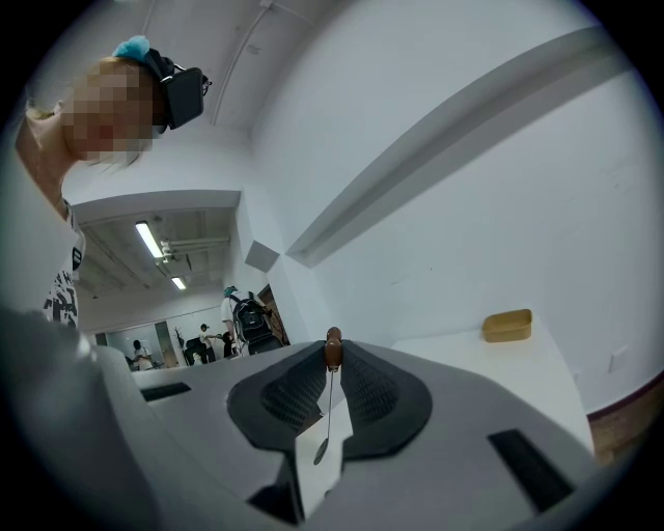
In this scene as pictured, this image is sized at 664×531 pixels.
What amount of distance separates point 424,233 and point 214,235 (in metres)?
4.38

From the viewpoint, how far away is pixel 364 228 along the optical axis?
82.3cm

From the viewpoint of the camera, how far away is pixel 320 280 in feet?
3.82

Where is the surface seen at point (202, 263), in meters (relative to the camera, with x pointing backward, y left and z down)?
(-4.156, 4.179, 0.016)

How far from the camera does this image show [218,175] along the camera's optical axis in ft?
3.90

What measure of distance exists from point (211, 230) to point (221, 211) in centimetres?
75.7

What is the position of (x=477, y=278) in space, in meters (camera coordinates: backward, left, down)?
(-0.464, -0.537, 0.056)

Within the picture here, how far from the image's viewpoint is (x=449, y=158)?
0.47 metres

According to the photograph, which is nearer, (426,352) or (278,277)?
(426,352)

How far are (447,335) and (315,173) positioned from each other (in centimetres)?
103.2

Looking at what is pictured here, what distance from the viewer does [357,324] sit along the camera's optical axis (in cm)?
94.4

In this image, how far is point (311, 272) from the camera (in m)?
1.24

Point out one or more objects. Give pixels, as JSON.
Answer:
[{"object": "small tan box", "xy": [506, 325]}, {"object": "spoon", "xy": [329, 399]}]

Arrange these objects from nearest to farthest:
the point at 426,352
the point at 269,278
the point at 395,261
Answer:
1. the point at 426,352
2. the point at 395,261
3. the point at 269,278

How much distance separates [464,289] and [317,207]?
79.0 centimetres

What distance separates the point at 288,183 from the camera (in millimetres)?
1019

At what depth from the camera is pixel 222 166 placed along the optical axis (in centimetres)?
124.1

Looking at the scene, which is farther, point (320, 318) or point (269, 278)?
point (269, 278)
